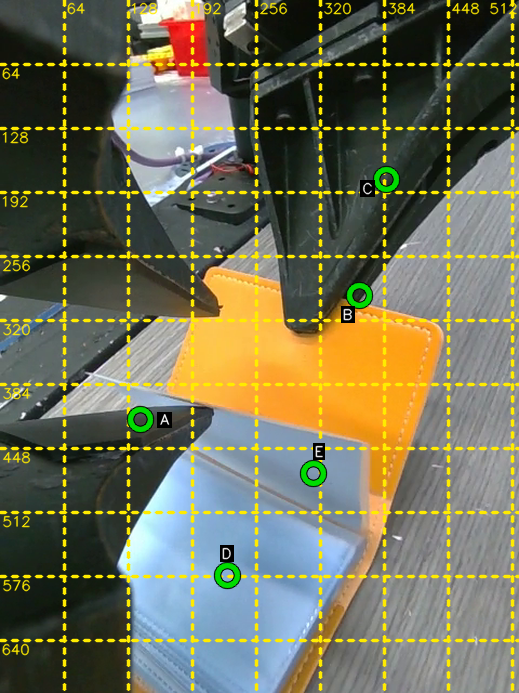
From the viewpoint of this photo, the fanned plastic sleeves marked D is 15.1 cm away.
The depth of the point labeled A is 11.0 cm.
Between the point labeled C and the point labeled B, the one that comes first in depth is the point labeled C.
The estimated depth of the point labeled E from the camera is 15.3 cm.
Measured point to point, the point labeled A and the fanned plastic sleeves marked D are 7.3 cm apart.
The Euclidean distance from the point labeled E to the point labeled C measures 9.4 cm.
